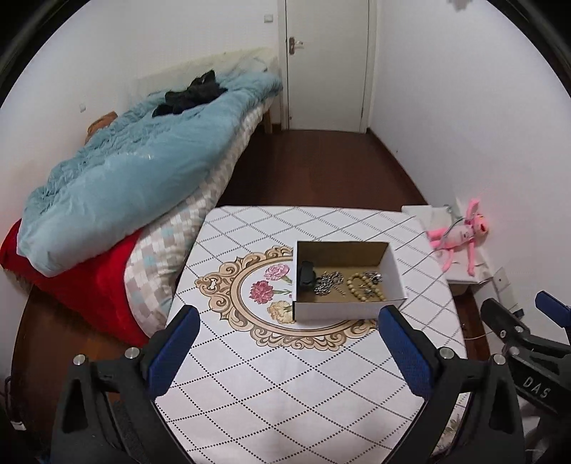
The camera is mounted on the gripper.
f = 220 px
**At what distance from the camera does the open cardboard box at pixel [348, 309] appear?**
31.1 centimeters

**depth check: the pink plush toy at pixel [459, 236] vs the point at [366, 155], which is farther**
the point at [366, 155]

**depth of the point at [455, 205] relative to the point at [119, 313], how much more**
41.6 centimeters

**Tell me the distance between the camera and the patterned table at pixel [286, 375].**
28.5 centimeters

**Is the closed door at pixel [327, 64] less than 80 centimeters from the camera? Answer yes or no.**
no

**Can you measure the point at [119, 313] to the point at [373, 330]?**
55.3 centimeters

**Estimate the camera's range to the blue duvet at pixel [136, 178].**
39.7 centimeters

